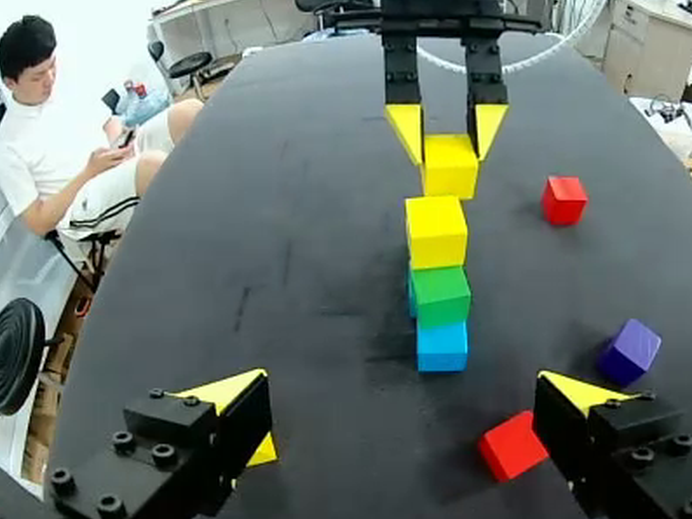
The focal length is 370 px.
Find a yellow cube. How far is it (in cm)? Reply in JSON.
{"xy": [436, 227], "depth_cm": 19.4}
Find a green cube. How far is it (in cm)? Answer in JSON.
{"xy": [440, 288], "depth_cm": 20.3}
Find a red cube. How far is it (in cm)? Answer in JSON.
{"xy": [563, 195], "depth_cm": 29.0}
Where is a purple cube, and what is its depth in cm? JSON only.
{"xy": [624, 361], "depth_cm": 19.7}
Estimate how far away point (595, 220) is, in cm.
31.1
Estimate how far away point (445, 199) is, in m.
0.208
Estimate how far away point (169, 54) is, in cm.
225.0
